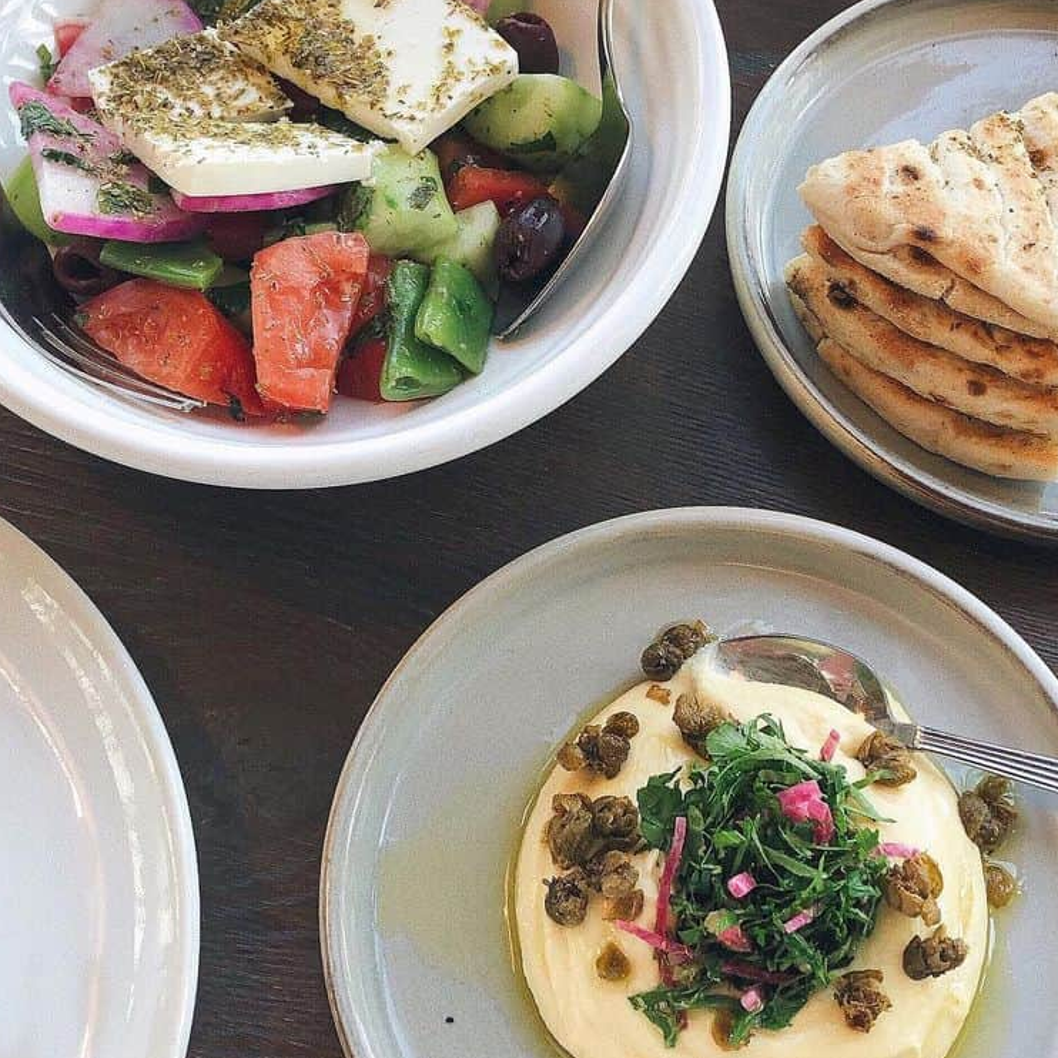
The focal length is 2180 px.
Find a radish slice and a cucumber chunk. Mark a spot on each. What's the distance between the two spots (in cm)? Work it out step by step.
Radish slice: at (93, 177), depth ≈ 47.7 cm
Cucumber chunk: at (538, 121), depth ≈ 49.4 cm
Offset in the image plane ≈ 9.8 cm
Depth offset = 49.4 - 47.7 = 1.7 cm
Distance = √(offset in the image plane² + depth offset²) = √(9.8² + 1.7²) = 9.9 cm
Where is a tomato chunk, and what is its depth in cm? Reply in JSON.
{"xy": [176, 342], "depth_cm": 47.1}
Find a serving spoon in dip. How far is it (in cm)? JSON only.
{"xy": [1020, 764], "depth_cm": 48.3}
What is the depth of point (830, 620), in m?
0.51
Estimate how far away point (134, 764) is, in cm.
46.7
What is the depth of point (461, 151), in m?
0.50
